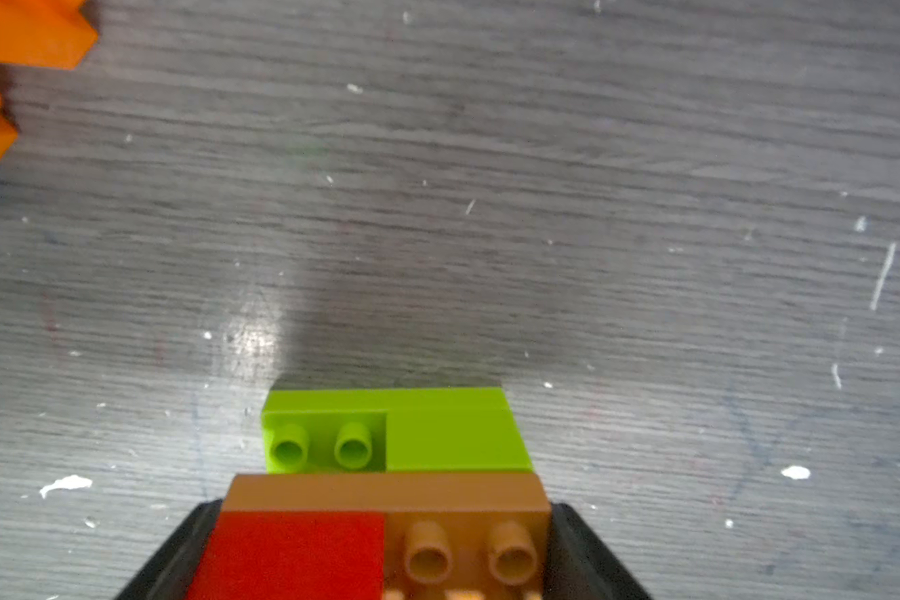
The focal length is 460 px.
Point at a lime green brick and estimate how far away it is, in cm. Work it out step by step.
Position in the image: (327, 430)
Edges: (264, 431), (517, 428)
Apparent size = √((517 − 264)² + (431 − 428)²) = 253 px
Physical size ≈ 5.8 cm
Distance from the camera = focal length × physical size / apparent size = 460 × 5.8 / 253 = 10.5 cm
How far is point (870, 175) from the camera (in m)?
0.10
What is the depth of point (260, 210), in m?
0.11
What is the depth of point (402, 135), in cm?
10.2
